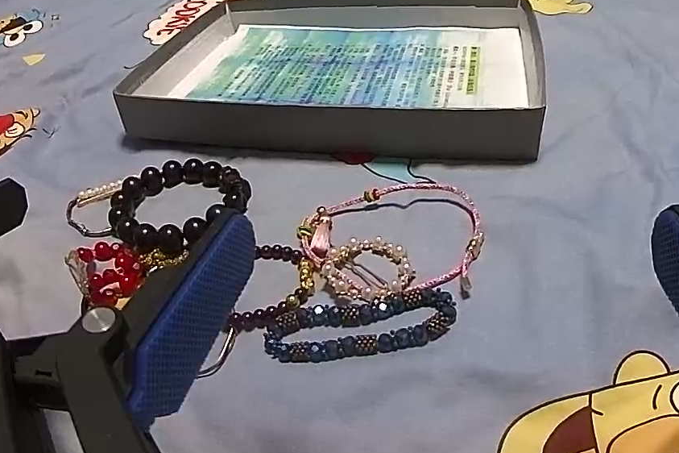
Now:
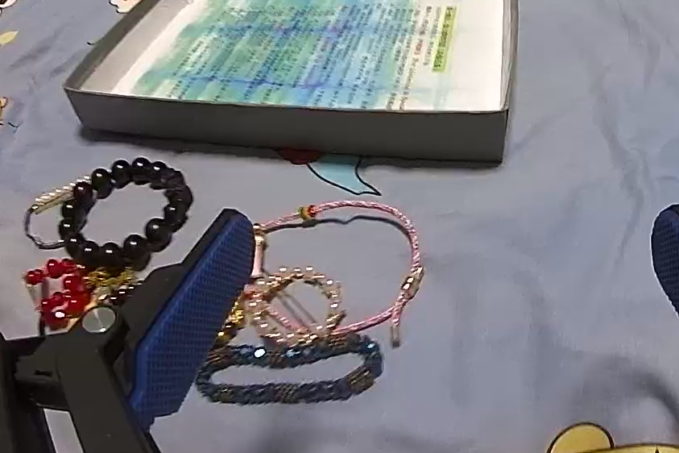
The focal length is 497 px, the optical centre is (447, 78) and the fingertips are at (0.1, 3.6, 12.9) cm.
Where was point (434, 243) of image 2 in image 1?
[491, 215]
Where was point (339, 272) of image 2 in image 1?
[404, 243]
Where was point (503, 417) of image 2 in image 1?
[571, 349]
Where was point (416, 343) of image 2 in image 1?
[485, 294]
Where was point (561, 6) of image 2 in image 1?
[571, 46]
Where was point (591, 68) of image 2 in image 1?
[603, 92]
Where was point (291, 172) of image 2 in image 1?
[347, 169]
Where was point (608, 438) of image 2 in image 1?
[664, 365]
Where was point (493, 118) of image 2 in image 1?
[534, 114]
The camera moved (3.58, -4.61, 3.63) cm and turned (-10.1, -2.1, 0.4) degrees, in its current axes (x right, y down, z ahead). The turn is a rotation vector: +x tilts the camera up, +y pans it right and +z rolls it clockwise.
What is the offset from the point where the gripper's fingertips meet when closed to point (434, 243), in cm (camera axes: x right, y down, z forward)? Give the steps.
Match in image 1: (491, 215)
Lens distortion: small
With the camera's turn undone = (491, 215) rotated by (10.1, 2.1, -0.4) degrees = (508, 124)
Shift in y = 124 - 243 = -119 px
Pixels from centre = 124 - 78 = 46 px
Depth = (focal length × move down - pixels from centre × move ahead) / shift = (497 × (-4.61) - 46 × 3.63) / (-119) = (-2291.17 - 166.98) / (-119) = -2458.15 / (-119) = 20.7 cm
Right of the camera ≈ -0.6 cm
Down from the camera ≈ 7.2 cm
Offset = (right, down, depth) - fingertips = (-0.6, 7.2, 20.7) - (0.1, 3.6, 12.9) = (-0.7, 3.6, 7.8) cm
Would closing now pinch that exact spot? no
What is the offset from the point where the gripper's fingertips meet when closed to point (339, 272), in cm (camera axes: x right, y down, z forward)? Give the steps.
Match in image 1: (404, 243)
Lens distortion: large, but it has little effect on this depth
With the camera's turn undone = (404, 243) rotated by (10.1, 2.1, -0.4) degrees = (425, 150)
Shift in y = 150 - 272 = -122 px
Pixels from centre = 150 - 78 = 72 px
Depth = (focal length × move down - pixels from centre × move ahead) / shift = (497 × (-4.61) - 72 × 3.63) / (-122) = (-2291.17 - 261.36) / (-122) = -2552.53 / (-122) = 20.9 cm
Right of the camera ≈ -4.9 cm
Down from the camera ≈ 8.8 cm
Offset = (right, down, depth) - fingertips = (-4.9, 8.8, 20.9) - (0.1, 3.6, 12.9) = (-5.0, 5.2, 8.0) cm
Would closing now pinch that exact spot? no
